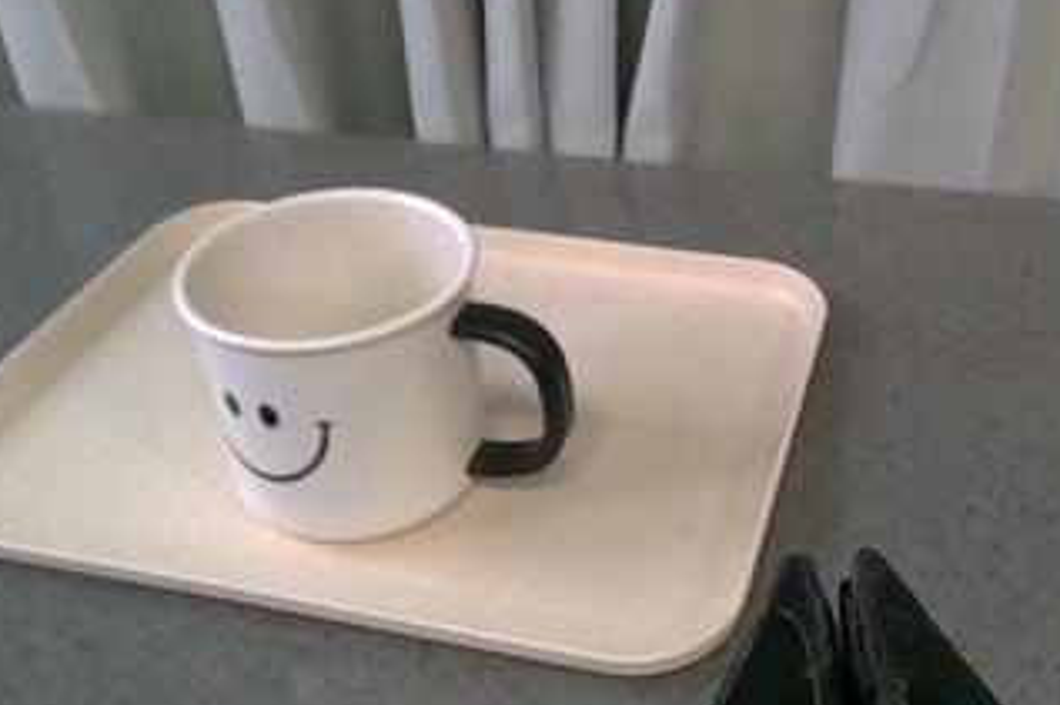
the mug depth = 0.393m.
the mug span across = 0.095m.
